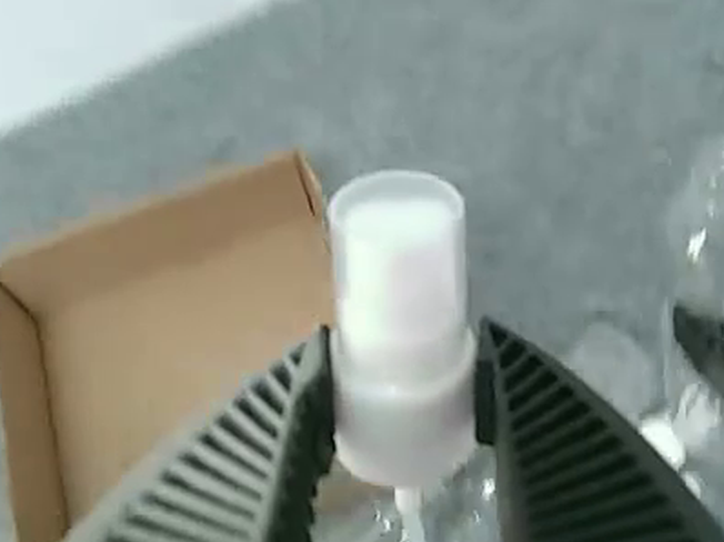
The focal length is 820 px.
I want to know how far the surface at <31, 197> is from the camera. Answer in mm. Answer: 490 mm.
I want to know how far the surface at <379, 37> is from the camera. Answer in mm. Answer: 512 mm.
I want to know how far the surface at <48, 17> is from the camera. Answer in mm. Answer: 499 mm.
I want to know how far the surface at <51, 210> is from the camera. Answer in mm. Answer: 485 mm.
I want to know how far the surface at <97, 433> is from the camera. Answer in mm. Answer: 410 mm.
I want to know how far the surface at <301, 368> is from the camera. Answer in mm. Answer: 119 mm.
Using depth, how far is the surface at <31, 197> from the surface at <48, 17>? Answer in mm. Answer: It's about 108 mm.
